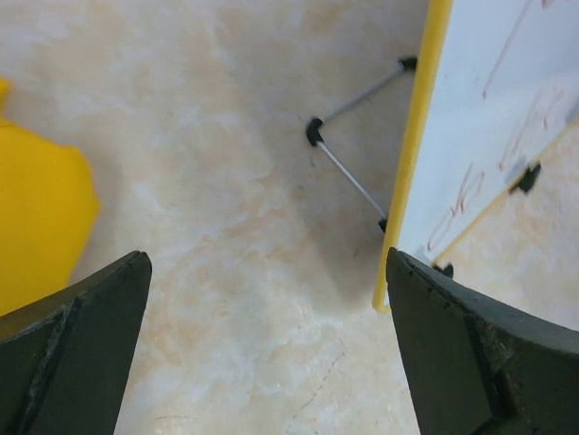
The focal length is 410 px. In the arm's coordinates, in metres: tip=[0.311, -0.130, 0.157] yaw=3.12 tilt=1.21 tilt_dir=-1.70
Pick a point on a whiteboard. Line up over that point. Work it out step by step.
Whiteboard: at (525, 37)
Going straight down, the gripper lands at: (208, 300)
Gap right in the picture ≈ 0.125 m
Gap up in the picture ≈ 0.113 m
Picture right, in the arm's axes = (cos(yaw), sin(yaw)) = (cos(3.12), sin(3.12)) = (-1.000, 0.022)
Picture up, in the arm's axes = (-sin(yaw), cos(yaw)) = (-0.022, -1.000)
Move = gap right · picture right + gap up · picture up = 0.125 · (-1.000, 0.022) + 0.113 · (-0.022, -1.000) = (-0.127, -0.110) m
New position = tip + move = (0.311, -0.130) + (-0.127, -0.110) = (0.184, -0.240) m
Distance to move = √((-0.127)² + (-0.110)²) = 0.168 m
Lined up already (within 0.02 m)? 0.168 ≥ 0.02, so no
